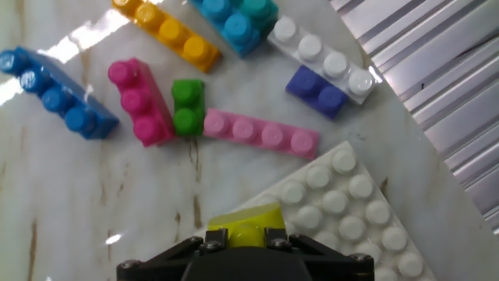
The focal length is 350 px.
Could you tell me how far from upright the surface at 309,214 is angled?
approx. 78°
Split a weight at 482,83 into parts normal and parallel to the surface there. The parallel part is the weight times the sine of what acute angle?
approx. 1°
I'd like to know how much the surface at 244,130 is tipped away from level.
approx. 9°
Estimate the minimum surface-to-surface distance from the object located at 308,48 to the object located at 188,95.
approx. 8 centimetres
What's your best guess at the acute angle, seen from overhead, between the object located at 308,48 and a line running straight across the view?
approx. 35°
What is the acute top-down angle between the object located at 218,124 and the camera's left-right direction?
approx. 12°
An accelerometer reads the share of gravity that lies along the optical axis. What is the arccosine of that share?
approx. 4°
